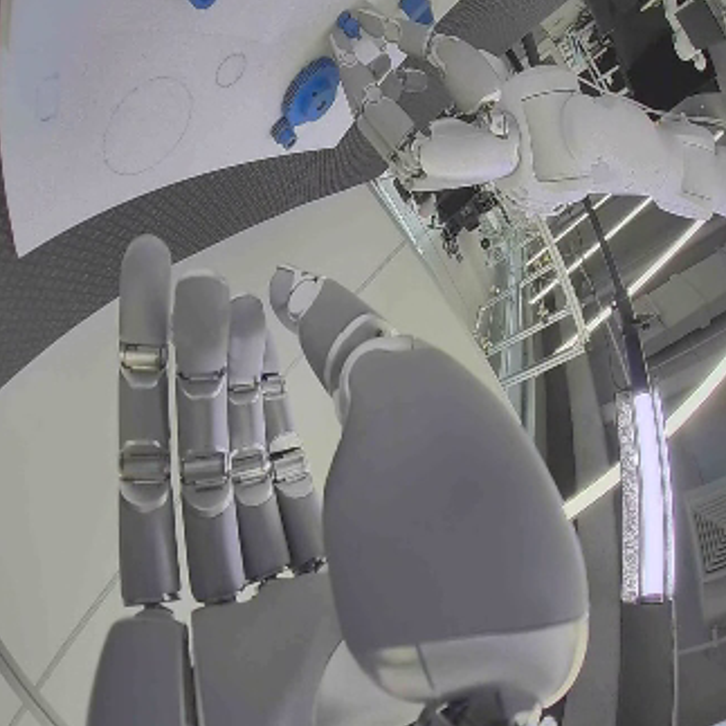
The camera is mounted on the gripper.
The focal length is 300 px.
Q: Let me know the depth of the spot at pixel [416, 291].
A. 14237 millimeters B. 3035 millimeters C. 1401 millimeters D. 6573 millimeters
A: C
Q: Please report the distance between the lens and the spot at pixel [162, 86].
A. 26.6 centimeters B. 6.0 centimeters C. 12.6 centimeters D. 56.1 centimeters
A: C
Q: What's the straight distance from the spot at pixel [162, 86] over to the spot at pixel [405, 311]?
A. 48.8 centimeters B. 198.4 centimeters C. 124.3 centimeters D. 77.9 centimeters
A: C
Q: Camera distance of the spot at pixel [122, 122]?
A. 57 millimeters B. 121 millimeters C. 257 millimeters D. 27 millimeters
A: B
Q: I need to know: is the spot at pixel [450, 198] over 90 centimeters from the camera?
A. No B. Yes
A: B
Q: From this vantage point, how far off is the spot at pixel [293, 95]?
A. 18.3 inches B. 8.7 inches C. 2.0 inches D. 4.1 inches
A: B
